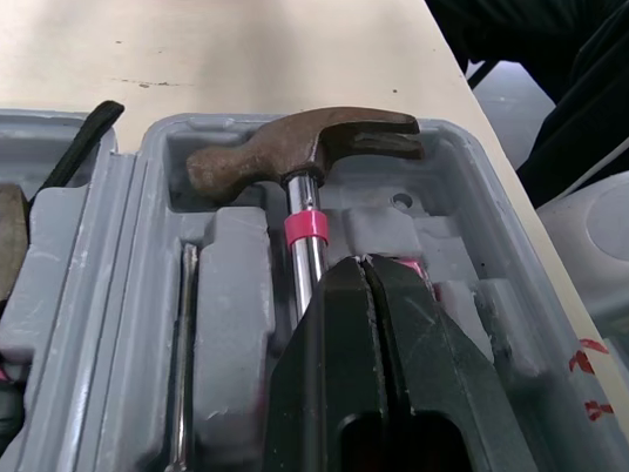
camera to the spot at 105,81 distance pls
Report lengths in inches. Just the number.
7.5
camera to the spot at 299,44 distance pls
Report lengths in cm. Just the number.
22.9
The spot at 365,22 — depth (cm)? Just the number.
25.2
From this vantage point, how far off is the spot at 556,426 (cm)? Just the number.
11.0
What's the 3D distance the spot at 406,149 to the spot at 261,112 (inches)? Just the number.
2.8
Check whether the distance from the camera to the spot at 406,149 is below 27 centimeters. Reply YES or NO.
YES
